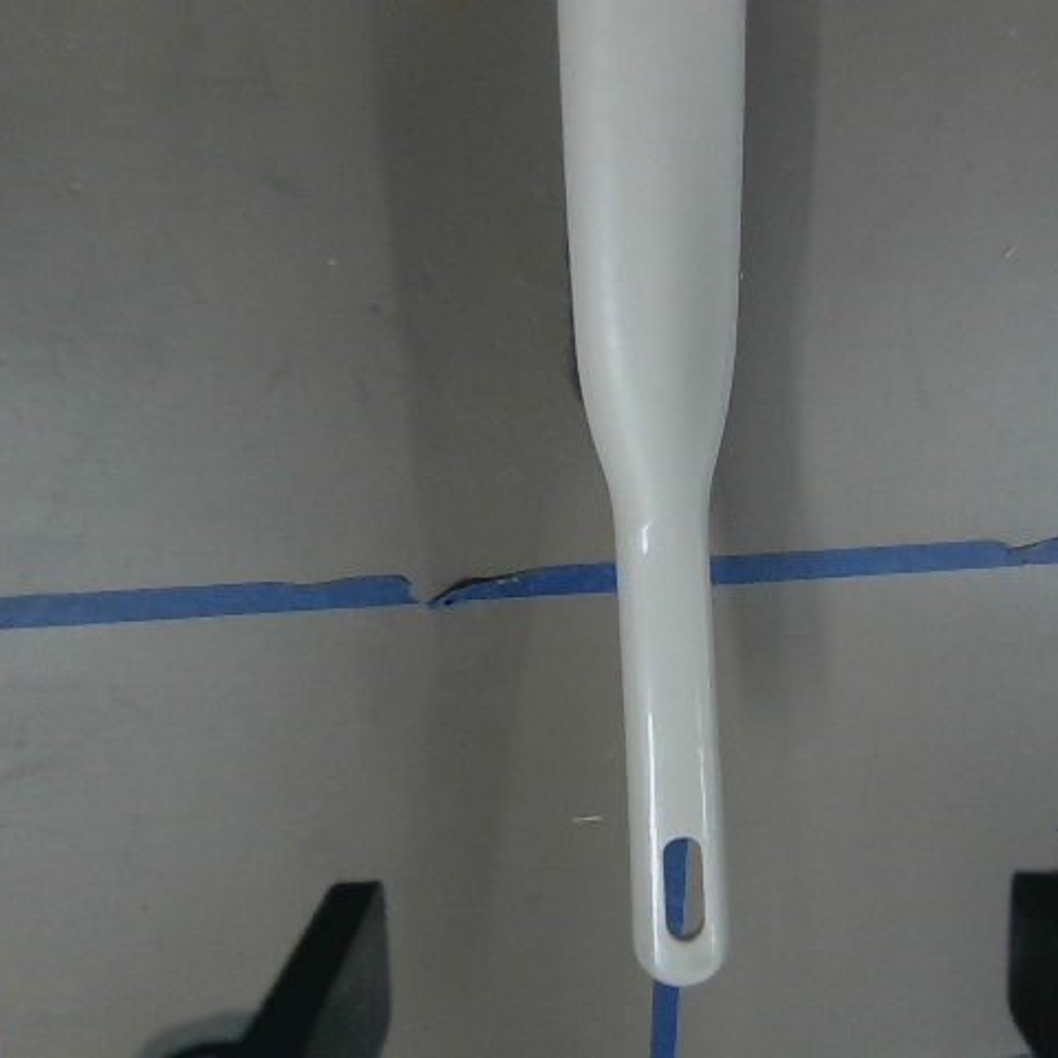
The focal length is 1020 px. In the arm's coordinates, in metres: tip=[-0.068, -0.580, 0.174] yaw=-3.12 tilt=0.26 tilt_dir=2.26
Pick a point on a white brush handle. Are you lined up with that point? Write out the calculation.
White brush handle: at (653, 67)
Going straight down, the gripper lands at: (571, 569)
Gap right in the picture ≈ 0.014 m
Gap up in the picture ≈ 0.135 m
Picture right, in the arm's axes = (cos(yaw), sin(yaw)) = (cos(-3.12), sin(-3.12)) = (-1.000, -0.022)
Picture up, in the arm's axes = (-sin(yaw), cos(yaw)) = (0.022, -1.000)
Move = gap right × picture right + gap up × picture up = 0.014 × (-1.000, -0.022) + 0.135 × (0.022, -1.000) = (-0.011, -0.135) m
New position = tip + move = (-0.068, -0.580) + (-0.011, -0.135) = (-0.079, -0.715) m
Length of the move = √((-0.011)² + (-0.135)²) = 0.135 m
Lined up (within 0.02 m)? 0.135 ≥ 0.02, so no
